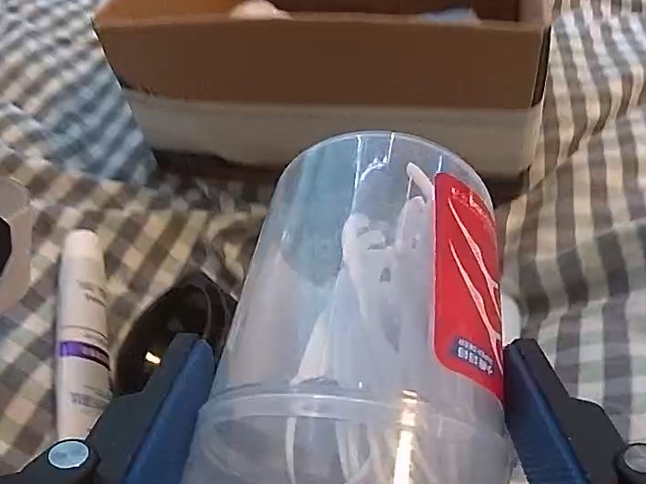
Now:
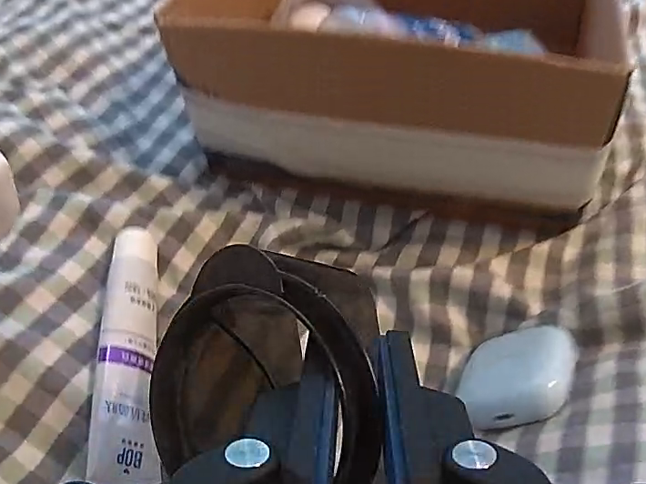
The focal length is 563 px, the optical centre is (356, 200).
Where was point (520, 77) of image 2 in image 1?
[445, 45]
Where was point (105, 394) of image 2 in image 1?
[68, 386]
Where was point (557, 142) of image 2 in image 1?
[484, 111]
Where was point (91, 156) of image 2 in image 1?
[45, 164]
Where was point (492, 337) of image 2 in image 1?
hidden
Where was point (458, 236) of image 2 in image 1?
hidden
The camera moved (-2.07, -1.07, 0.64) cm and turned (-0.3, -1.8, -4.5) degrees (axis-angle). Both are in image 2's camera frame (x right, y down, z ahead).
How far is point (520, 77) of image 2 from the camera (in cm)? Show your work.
Same point in image 1: (445, 45)
Lens distortion: too large to triangulate
Depth ≈ 21.8 cm
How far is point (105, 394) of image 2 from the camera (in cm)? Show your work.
Same point in image 1: (68, 386)
Lens distortion: too large to triangulate
Depth ≈ 18.0 cm
